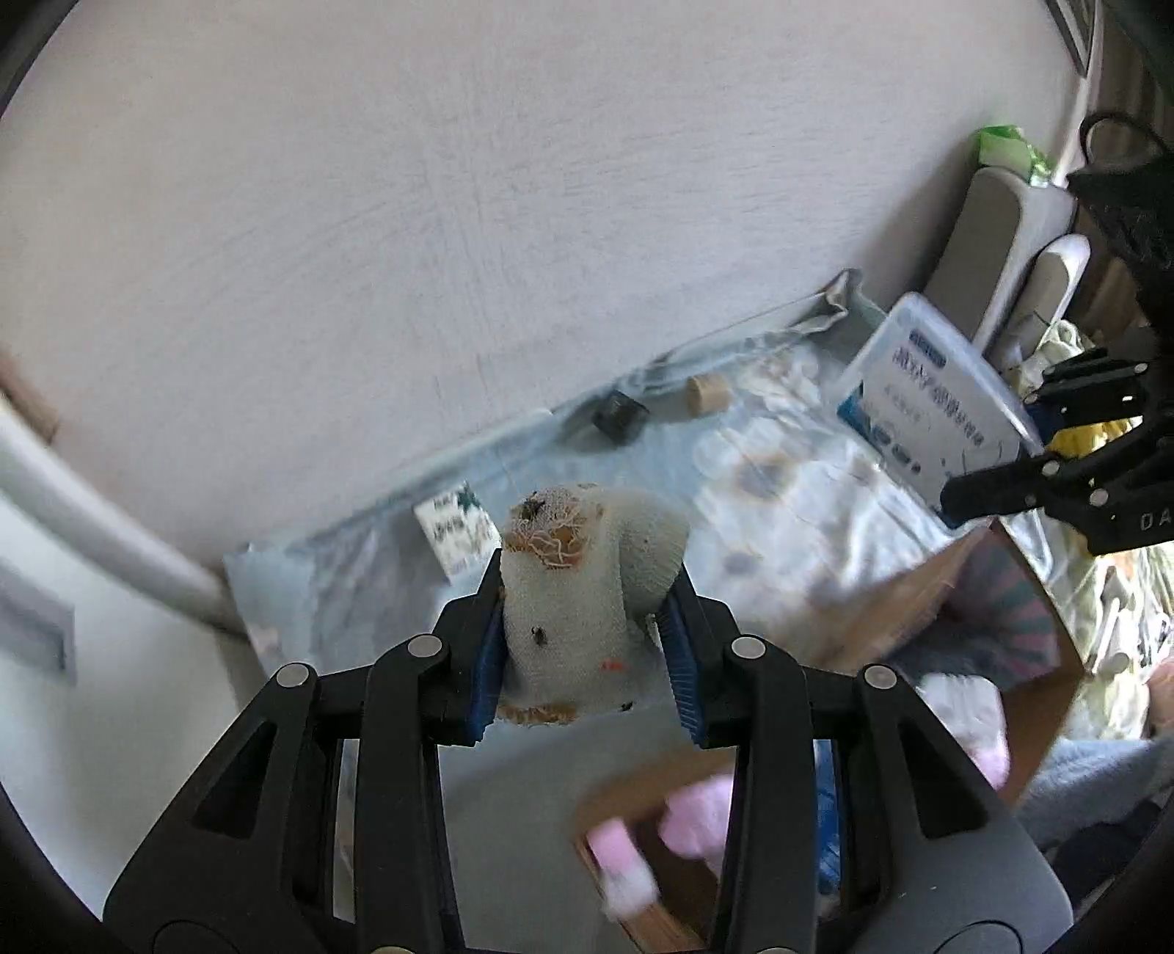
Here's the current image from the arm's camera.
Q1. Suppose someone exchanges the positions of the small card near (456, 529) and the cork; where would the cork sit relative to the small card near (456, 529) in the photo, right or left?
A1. left

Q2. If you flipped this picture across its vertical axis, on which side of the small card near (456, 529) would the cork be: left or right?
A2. left

